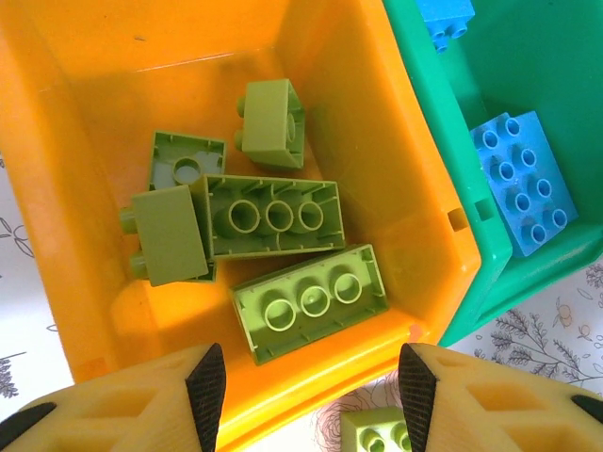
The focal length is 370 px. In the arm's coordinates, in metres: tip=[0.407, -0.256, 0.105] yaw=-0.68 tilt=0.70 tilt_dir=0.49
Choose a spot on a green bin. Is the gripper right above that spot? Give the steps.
Green bin: pixel (488, 275)
Where the gripper would land: (266, 336)
Offset right in the picture ≈ 0.070 m
Offset up in the picture ≈ 0.022 m
Picture right, in the arm's axes = (cos(yaw), sin(yaw)) = (cos(-0.68), sin(-0.68)) = (0.778, -0.629)
Picture up, in the arm's axes = (-sin(yaw), cos(yaw)) = (0.629, 0.778)
Move = offset right * picture right + offset up * picture up = 0.070 * (0.778, -0.629) + 0.022 * (0.629, 0.778) = (0.068, -0.027) m
New position = tip + move = (0.407, -0.256) + (0.068, -0.027) = (0.475, -0.283) m
Length of the move = sqrt(0.068^2 + (-0.027)^2) = 0.073 m
Lined up (within 0.02 m)? 0.073 >= 0.02, so no
